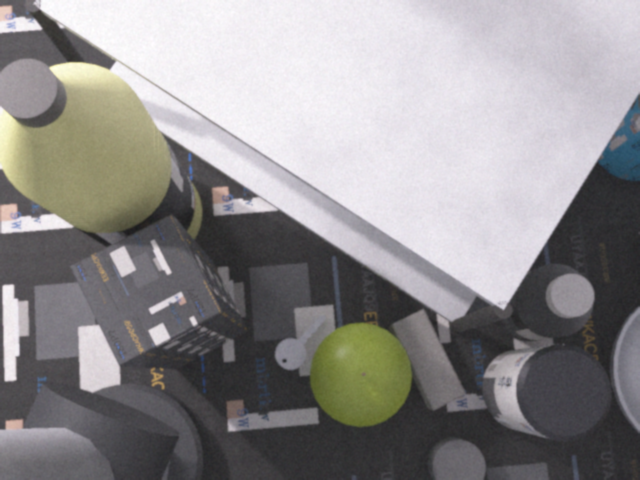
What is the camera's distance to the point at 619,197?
71.0 centimetres

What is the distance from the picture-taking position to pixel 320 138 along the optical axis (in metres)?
0.54

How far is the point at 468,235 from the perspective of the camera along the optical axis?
527mm

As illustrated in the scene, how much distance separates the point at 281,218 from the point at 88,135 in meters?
0.29

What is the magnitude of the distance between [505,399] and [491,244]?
5.39 inches

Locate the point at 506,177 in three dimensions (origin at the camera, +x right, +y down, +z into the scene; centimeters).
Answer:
(12.1, -4.1, 53.3)

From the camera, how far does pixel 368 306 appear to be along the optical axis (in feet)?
2.27

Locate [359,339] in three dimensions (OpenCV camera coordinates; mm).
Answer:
(30, 75, 621)

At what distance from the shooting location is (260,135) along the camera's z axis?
536 mm

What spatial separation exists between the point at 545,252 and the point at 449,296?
9.4 cm

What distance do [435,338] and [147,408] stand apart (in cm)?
23.5

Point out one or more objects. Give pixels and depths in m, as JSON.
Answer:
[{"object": "box", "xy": [158, 298], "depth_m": 0.485}]

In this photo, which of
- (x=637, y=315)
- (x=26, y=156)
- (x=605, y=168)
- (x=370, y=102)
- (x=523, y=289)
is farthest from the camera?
(x=605, y=168)

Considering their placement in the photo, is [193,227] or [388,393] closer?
[388,393]

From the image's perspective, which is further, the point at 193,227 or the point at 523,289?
the point at 193,227

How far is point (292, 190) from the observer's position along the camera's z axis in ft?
2.29

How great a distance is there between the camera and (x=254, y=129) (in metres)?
0.54

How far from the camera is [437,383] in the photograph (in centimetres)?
65.1
